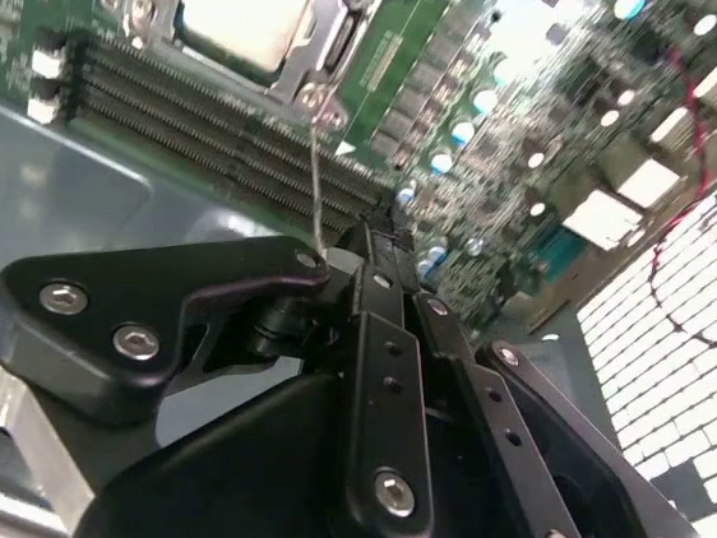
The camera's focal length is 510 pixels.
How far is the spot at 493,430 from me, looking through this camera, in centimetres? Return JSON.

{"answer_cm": 8.3}

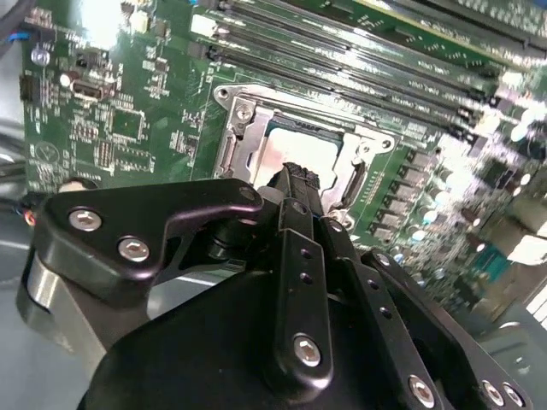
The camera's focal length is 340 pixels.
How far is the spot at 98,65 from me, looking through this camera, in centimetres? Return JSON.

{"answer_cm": 16.3}

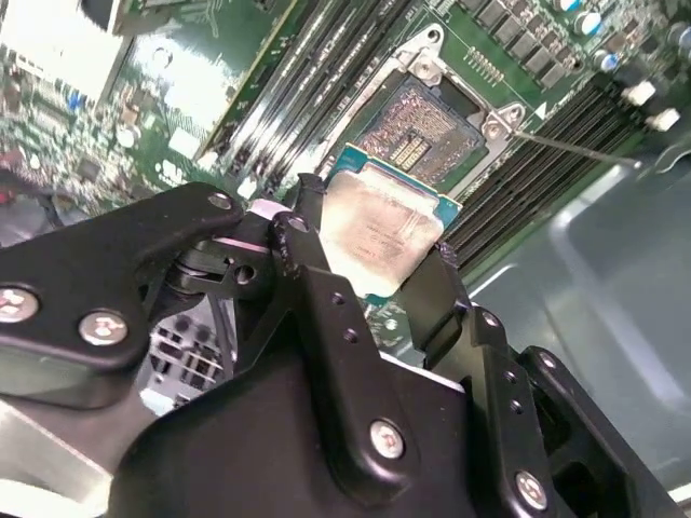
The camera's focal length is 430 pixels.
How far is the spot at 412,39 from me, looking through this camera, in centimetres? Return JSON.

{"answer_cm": 19.1}

